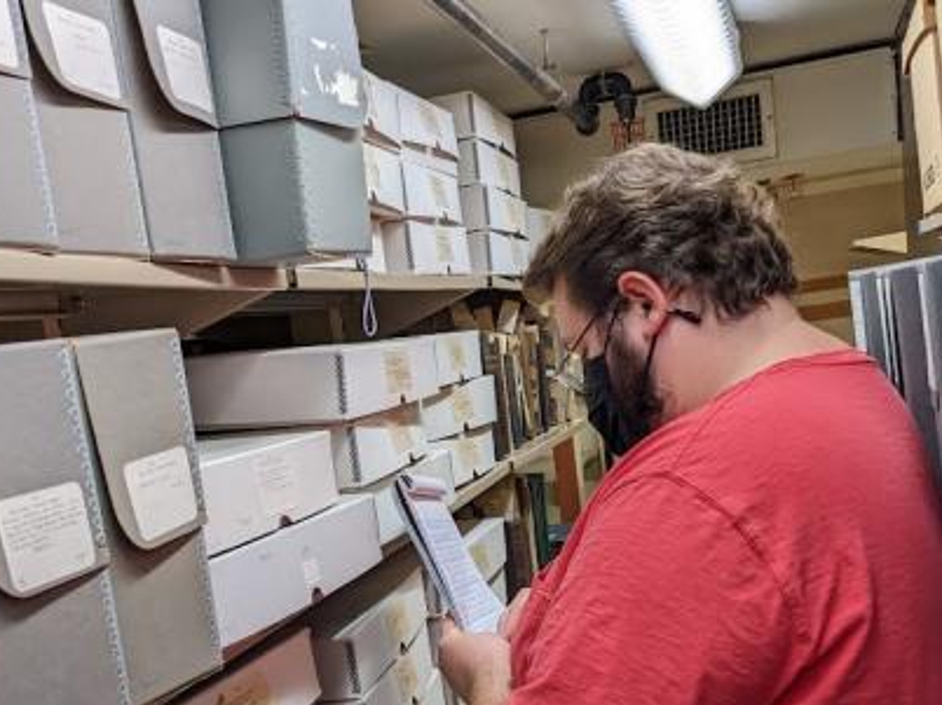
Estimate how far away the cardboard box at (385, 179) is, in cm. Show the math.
Opposite edges: (381, 146), (387, 215)
Real span ≈ 15.0 cm
Span in the image = √((387 − 381)² + (215 − 146)²) = 69 px
Focal length ≈ 990 px
Depth = focal length × real span ÷ span in the image = 990 × 15.0 ÷ 69 = 215.2 cm
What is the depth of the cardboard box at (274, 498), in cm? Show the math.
Opposite edges: (203, 493), (339, 493)
Real span ≈ 19.0 cm
Span in the image = 339 − 203 = 136 px
Depth = focal length × real span ÷ span in the image = 990 × 19.0 ÷ 136 = 138.3 cm
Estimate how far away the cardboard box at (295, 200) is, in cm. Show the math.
Opposite edges: (227, 192), (367, 192)
Real span ≈ 18.1 cm
Span in the image = 367 − 227 = 140 px
Depth = focal length × real span ÷ span in the image = 990 × 18.1 ÷ 140 = 128.0 cm
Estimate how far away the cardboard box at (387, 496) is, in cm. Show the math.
Opposite edges: (446, 449), (381, 545)
Real span ≈ 20.7 cm
Span in the image = √((446 − 381)² + (545 − 449)²) = 116 px
Depth = focal length × real span ÷ span in the image = 990 × 20.7 ÷ 116 = 176.7 cm
